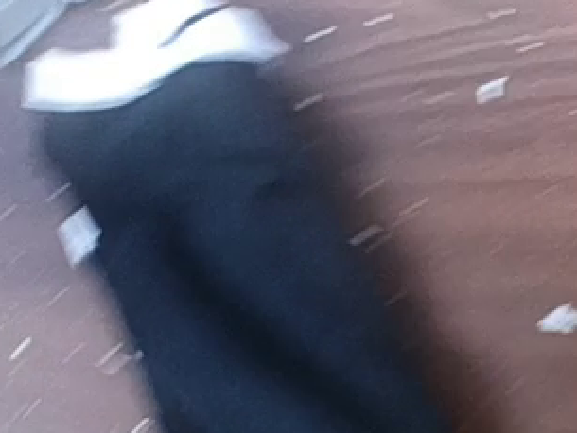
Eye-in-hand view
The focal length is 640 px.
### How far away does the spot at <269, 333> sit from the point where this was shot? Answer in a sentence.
The spot at <269, 333> sits about 16.4cm away.

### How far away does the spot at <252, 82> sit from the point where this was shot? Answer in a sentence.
The spot at <252, 82> sits about 18.7cm away.

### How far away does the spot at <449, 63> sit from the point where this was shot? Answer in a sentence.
The spot at <449, 63> sits about 18.5cm away.

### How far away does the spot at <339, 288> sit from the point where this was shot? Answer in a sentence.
The spot at <339, 288> sits about 16.5cm away.

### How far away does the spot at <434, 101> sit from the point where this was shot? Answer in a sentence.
The spot at <434, 101> sits about 18.4cm away.

